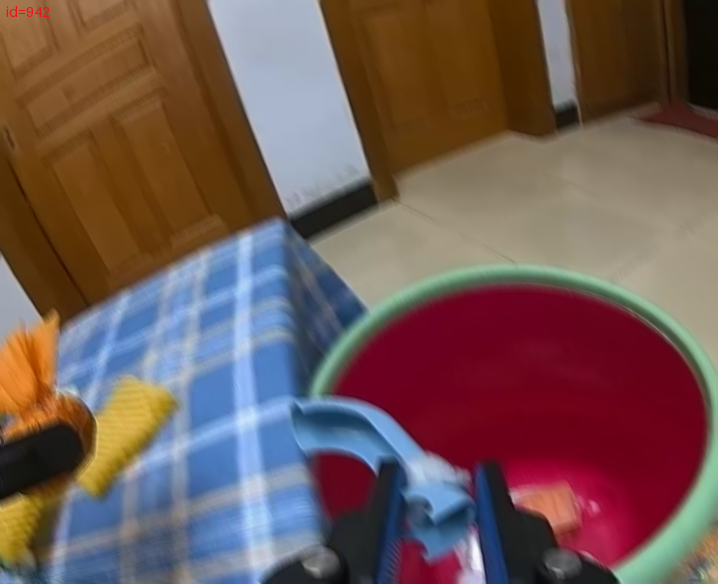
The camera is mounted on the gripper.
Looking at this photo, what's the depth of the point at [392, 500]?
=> 0.10 m
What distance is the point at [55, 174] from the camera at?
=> 1.49 m
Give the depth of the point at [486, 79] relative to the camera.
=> 2.05 m
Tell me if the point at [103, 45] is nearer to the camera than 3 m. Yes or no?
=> yes
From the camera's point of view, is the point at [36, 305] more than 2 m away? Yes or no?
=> no
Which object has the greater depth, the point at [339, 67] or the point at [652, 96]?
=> the point at [652, 96]
